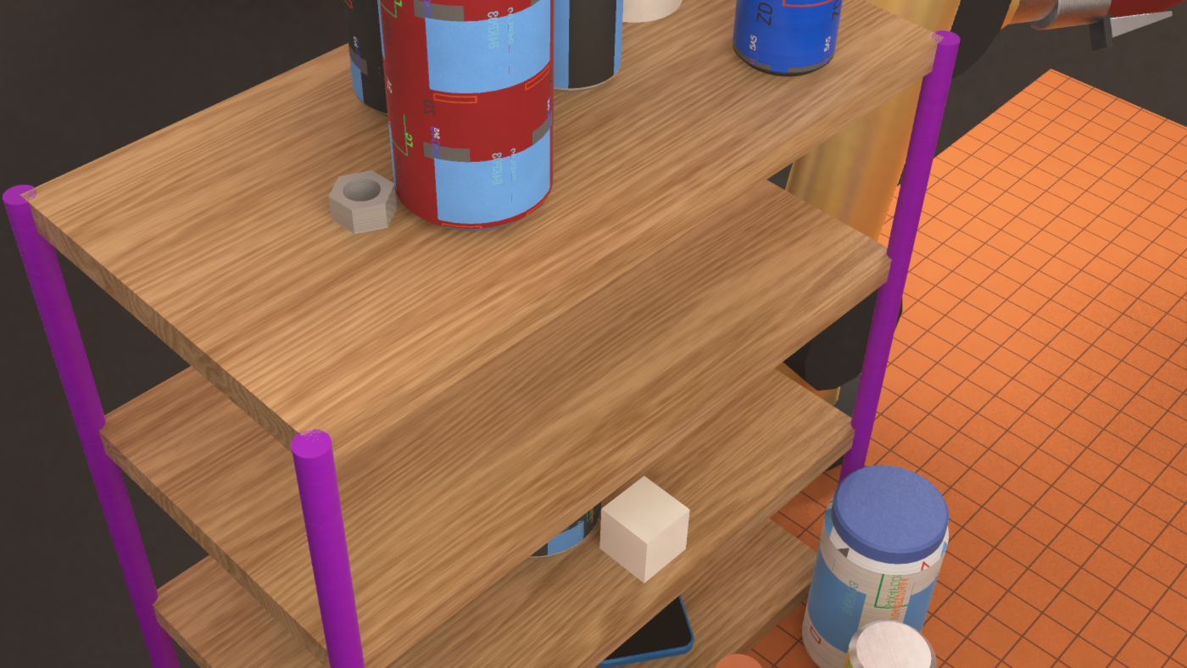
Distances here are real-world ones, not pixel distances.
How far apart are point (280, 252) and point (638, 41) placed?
0.24 meters

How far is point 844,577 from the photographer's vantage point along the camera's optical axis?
93.8 cm

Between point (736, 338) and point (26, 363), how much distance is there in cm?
164.3

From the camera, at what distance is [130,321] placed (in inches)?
87.79

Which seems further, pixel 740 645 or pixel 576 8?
pixel 740 645

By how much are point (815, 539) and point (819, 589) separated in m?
0.13

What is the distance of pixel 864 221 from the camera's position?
3.352 feet

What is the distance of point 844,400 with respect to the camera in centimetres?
116.5

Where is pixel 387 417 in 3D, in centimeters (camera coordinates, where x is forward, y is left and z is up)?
(56.6, 8.1, -3.3)

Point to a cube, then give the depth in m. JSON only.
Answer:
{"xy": [643, 529], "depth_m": 0.845}

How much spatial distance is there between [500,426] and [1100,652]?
0.53 m

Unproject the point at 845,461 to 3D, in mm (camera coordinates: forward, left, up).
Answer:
(984, -173, -87)

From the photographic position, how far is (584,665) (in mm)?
827

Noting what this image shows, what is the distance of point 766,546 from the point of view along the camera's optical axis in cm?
107.5

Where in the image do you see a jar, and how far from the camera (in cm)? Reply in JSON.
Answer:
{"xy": [874, 558], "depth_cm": 91.5}

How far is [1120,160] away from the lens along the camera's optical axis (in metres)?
1.48

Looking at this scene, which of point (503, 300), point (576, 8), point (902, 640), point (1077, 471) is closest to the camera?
point (503, 300)

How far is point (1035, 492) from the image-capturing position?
1.14 meters

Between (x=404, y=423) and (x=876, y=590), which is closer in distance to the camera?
(x=404, y=423)
